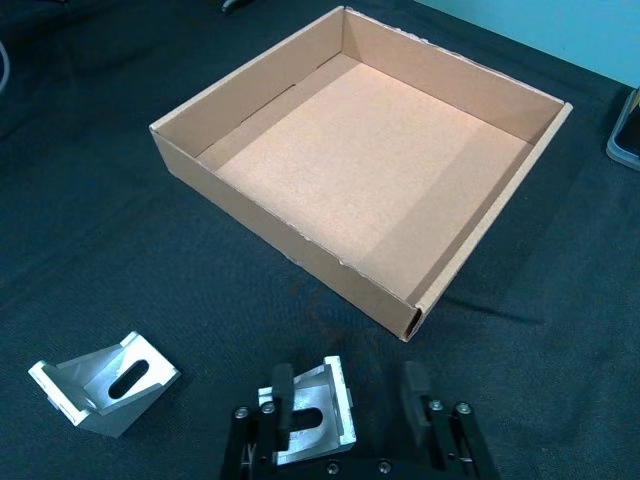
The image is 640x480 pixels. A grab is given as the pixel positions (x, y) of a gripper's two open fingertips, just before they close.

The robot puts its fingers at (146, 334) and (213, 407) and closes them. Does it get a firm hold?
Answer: No

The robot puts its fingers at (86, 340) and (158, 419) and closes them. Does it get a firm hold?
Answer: Yes

